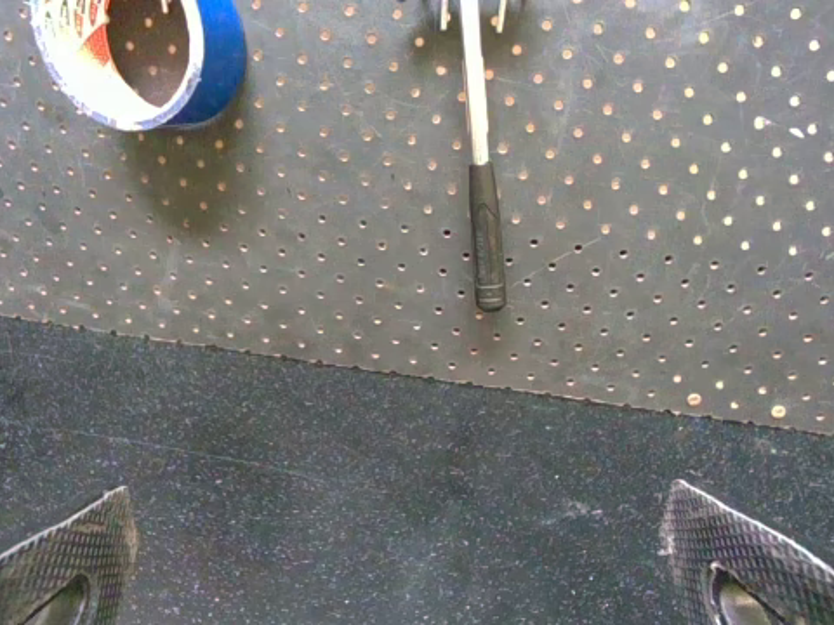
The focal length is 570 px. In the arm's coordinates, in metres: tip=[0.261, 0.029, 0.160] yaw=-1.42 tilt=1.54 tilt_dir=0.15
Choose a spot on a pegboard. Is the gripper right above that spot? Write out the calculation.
Pegboard: at (725, 132)
Going straight down, the gripper lands: below the picture
Error right in the picture ≈ 0.161 m
Error up in the picture ≈ 0.230 m
Picture right, in the arm's axes = (cos(yaw), sin(yaw)) = (cos(-1.42), sin(-1.42)) = (0.150, -0.989)
Picture up, in the arm's axes = (-sin(yaw), cos(yaw)) = (0.989, 0.150)
Move = error right × picture right + error up × picture up = 0.161 × (0.150, -0.989) + 0.230 × (0.989, 0.150) = (0.252, -0.125) m
Target = tip + move = (0.261, 0.029) + (0.252, -0.125) = (0.513, -0.096) m
Distance to move = √(0.252² + (-0.125)²) = 0.281 m
Lined up (within 0.02 m)? 0.281 ≥ 0.02, so no
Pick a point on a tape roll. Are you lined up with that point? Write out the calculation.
Tape roll: at (143, 84)
Going straight down, the gripper lands: below the picture
Error right in the picture ≈ -0.157 m
Error up in the picture ≈ 0.281 m
Picture right, in the arm's axes = (cos(yaw), sin(yaw)) = (cos(-1.42), sin(-1.42)) = (0.150, -0.989)
Picture up, in the arm's axes = (-sin(yaw), cos(yaw)) = (0.989, 0.150)
Move = error right × picture right + error up × picture up = -0.157 × (0.150, -0.989) + 0.281 × (0.989, 0.150) = (0.254, 0.197) m
Target = tip + move = (0.261, 0.029) + (0.254, 0.197) = (0.515, 0.226) m
Distance to move = √(0.254² + 0.197²) = 0.321 m
Lined up (within 0.02 m)? 0.321 ≥ 0.02, so no
